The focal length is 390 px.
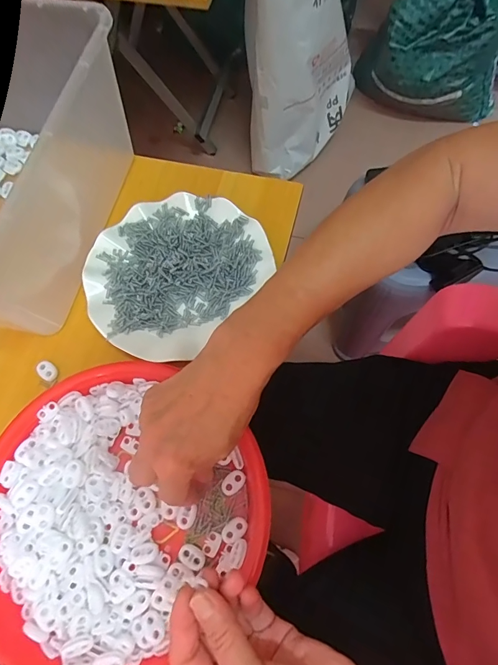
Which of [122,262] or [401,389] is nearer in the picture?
[122,262]

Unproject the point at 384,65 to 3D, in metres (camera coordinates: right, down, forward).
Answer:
(0.327, -0.643, 0.920)

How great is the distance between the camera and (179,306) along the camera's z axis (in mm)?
391

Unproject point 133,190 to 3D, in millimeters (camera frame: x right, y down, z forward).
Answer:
(-138, -172, 474)

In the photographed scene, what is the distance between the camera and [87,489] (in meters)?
0.329

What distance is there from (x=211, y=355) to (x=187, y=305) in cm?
13.5

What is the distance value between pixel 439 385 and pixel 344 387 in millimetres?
112

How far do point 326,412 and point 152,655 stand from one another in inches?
11.81

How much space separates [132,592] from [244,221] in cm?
34.4

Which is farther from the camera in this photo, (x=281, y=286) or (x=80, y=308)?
(x=80, y=308)

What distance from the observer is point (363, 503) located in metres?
0.460

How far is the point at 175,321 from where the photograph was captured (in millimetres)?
384

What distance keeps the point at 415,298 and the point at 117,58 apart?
0.911 meters

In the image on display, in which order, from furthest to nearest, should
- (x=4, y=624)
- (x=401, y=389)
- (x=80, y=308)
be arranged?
(x=401, y=389)
(x=80, y=308)
(x=4, y=624)

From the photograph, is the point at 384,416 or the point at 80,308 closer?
the point at 80,308

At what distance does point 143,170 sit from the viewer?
0.465 metres

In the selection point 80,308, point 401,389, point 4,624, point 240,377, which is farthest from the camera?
point 401,389

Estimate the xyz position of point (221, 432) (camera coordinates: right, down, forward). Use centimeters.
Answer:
(-1.9, 6.8, 26.5)

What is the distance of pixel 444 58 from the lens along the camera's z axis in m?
0.864

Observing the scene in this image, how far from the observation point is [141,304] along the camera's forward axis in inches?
15.12

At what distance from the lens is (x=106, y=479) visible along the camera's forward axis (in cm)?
33.1

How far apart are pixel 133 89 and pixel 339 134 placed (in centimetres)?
54.8

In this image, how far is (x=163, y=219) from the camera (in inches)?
16.37
